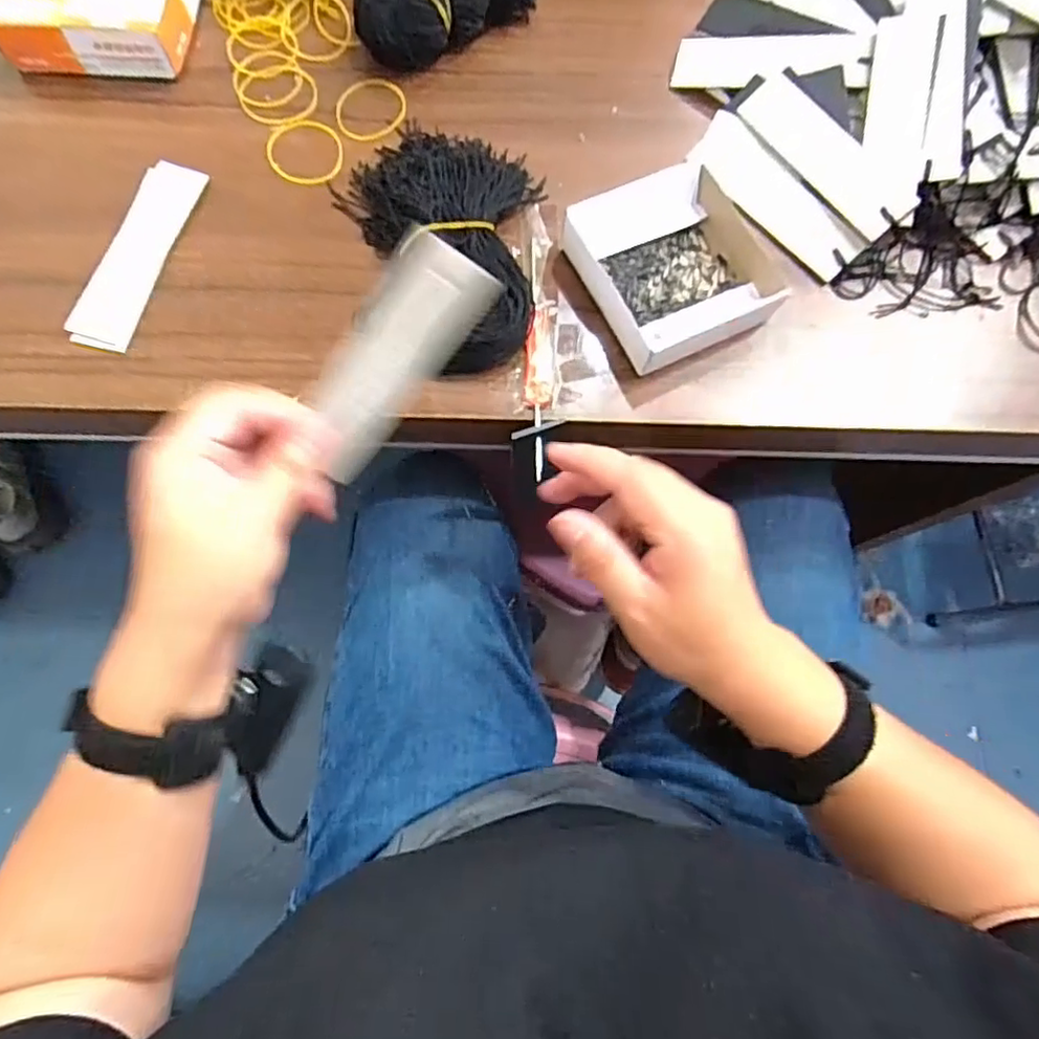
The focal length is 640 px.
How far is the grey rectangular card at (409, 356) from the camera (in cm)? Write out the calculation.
Edge pixels: (486, 270), (330, 477)
Real size ≈ 11.3 cm
Apparent size = √((486 − 330)² + (477 − 270)²) = 259 px
Depth = focal length × real size ÷ apparent size = 640 × 11.3 ÷ 259 = 27.9 cm
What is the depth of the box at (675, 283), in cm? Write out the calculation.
Edge pixels: (624, 184), (721, 342)
Real size ≈ 11.3 cm
Apparent size = √((721 − 624)² + (342 − 184)²) = 185 px
Depth = focal length × real size ÷ apparent size = 640 × 11.3 ÷ 185 = 39.1 cm
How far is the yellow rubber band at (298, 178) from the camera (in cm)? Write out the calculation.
Edge pixels: (265, 153), (344, 153)
Real size ≈ 5.1 cm
Apparent size = 344 − 265 = 79 px
Depth = focal length × real size ÷ apparent size = 640 × 5.1 ÷ 79 = 41.3 cm
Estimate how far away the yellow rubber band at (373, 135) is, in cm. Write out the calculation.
Edge pixels: (334, 110), (407, 110)
Real size ≈ 4.9 cm
Apparent size = 407 − 334 = 73 px
Depth = focal length × real size ÷ apparent size = 640 × 4.9 ÷ 73 = 43.0 cm
